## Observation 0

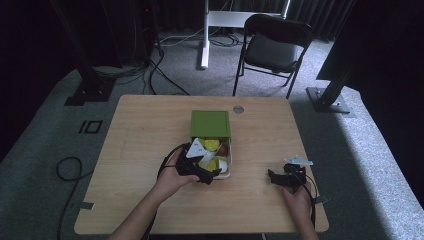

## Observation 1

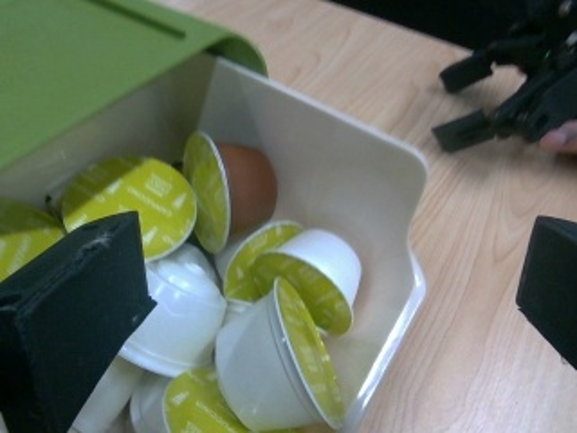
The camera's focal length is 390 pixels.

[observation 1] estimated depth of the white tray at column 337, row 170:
17 cm
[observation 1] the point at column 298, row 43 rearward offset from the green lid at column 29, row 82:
26 cm
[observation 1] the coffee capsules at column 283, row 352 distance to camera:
11 cm
